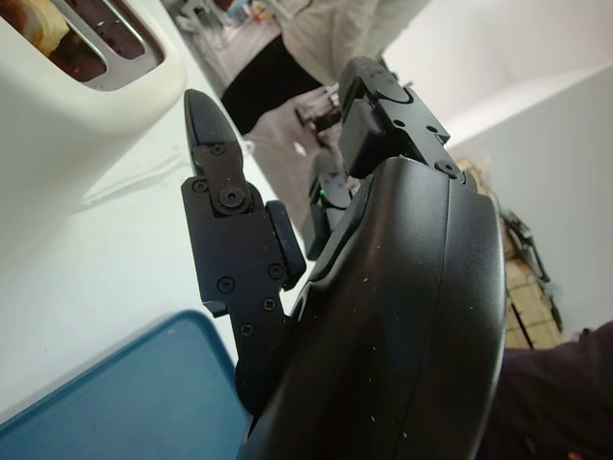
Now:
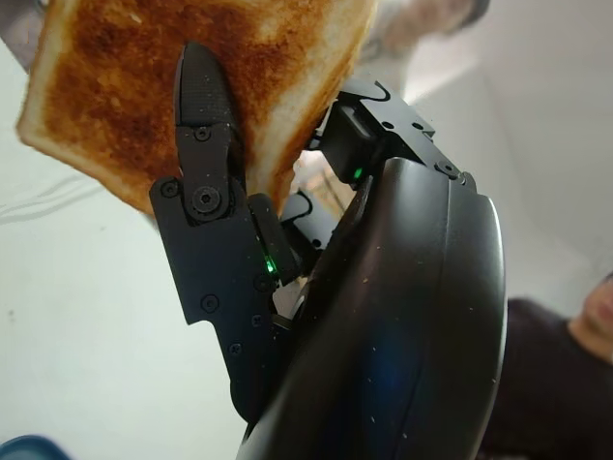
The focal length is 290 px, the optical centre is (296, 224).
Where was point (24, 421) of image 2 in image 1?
[197, 304]
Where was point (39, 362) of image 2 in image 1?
hidden
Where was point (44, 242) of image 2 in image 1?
hidden
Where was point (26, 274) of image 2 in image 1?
hidden
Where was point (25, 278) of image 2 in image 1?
hidden
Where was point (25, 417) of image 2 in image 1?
[198, 302]
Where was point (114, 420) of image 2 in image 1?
hidden
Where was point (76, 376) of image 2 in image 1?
hidden
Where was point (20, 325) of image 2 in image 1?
hidden
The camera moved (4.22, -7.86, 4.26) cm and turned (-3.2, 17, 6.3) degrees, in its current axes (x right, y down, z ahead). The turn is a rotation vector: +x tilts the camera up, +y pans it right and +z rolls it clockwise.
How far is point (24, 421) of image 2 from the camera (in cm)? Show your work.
Same point in image 1: (197, 304)
Lens distortion: too large to triangulate
Depth ≈ 23.1 cm
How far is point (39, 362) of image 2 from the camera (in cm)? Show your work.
Same point in image 1: hidden, so can't triangulate
Depth ≈ 26.7 cm
